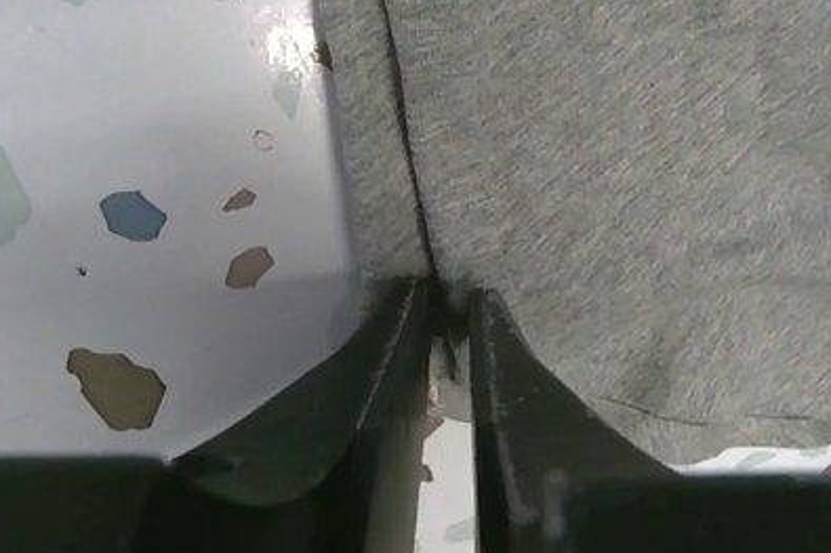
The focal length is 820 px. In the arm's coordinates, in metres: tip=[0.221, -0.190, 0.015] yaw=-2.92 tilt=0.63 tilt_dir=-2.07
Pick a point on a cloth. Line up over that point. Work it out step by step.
Cloth: at (682, 3)
Spot straight below the gripper: (431, 283)
Offset right in the image ≈ 0.053 m
Offset up in the image ≈ 0.049 m
Image right, in the arm's axes = (cos(yaw), sin(yaw)) = (cos(-2.92), sin(-2.92)) = (-0.976, -0.220)
Image up, in the arm's axes = (-sin(yaw), cos(yaw)) = (0.220, -0.976)
Move = offset right × image right + offset up × image up = 0.053 × (-0.976, -0.220) + 0.049 × (0.220, -0.976) = (-0.041, -0.059) m
Target = tip + move = (0.221, -0.190) + (-0.041, -0.059) = (0.180, -0.249) m
Distance to move = √((-0.041)² + (-0.059)²) = 0.072 m
Lined up already (within 0.02 m)? 0.072 ≥ 0.02, so no
